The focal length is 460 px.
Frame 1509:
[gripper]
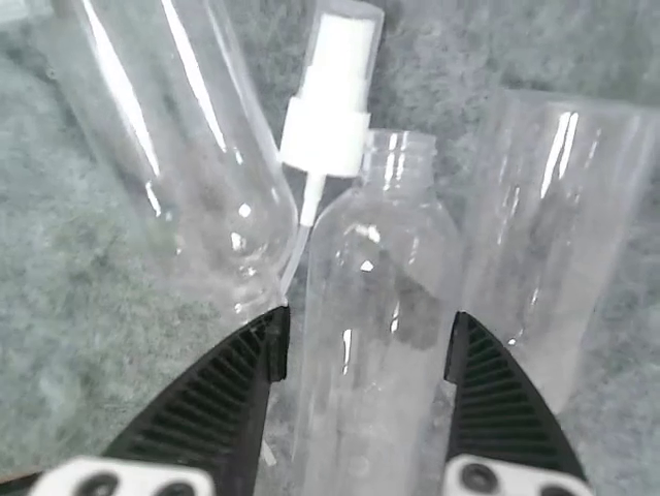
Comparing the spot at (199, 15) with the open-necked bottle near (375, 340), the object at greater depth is the open-necked bottle near (375, 340).
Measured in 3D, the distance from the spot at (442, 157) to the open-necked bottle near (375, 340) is 6.8cm.
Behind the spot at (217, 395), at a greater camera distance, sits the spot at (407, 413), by 7.8cm.
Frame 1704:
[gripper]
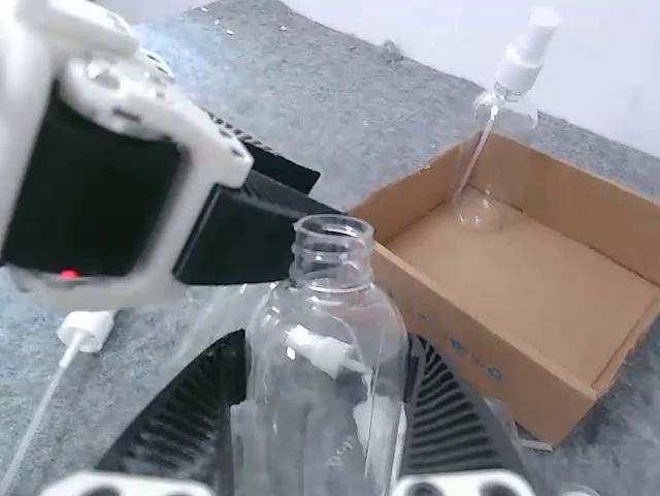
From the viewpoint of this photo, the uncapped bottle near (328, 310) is 11.3cm away.
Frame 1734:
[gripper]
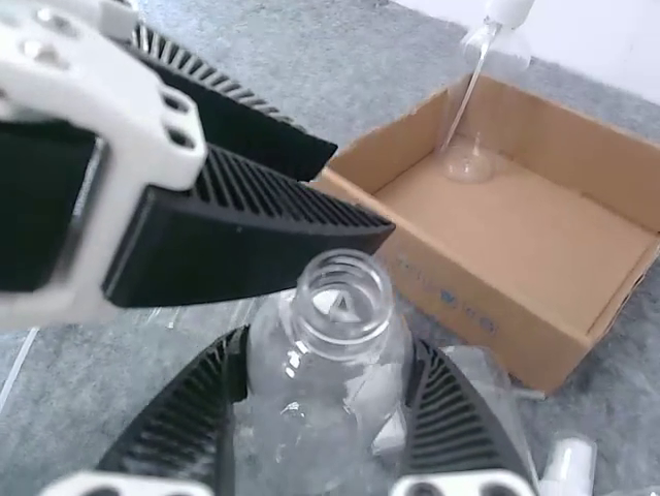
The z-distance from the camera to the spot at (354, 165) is 27.9cm.
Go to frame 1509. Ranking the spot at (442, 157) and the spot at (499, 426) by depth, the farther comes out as the spot at (442, 157).
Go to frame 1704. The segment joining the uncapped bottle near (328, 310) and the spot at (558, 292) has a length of 23.6cm.
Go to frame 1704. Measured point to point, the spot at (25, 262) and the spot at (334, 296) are 6.7cm apart.
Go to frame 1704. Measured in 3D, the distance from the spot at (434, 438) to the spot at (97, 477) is 5.9cm.
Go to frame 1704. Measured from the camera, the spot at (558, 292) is 30.0cm away.
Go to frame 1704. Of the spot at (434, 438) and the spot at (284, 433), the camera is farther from the spot at (284, 433).
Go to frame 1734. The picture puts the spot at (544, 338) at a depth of 19.9cm.
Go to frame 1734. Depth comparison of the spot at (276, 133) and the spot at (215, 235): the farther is the spot at (276, 133).
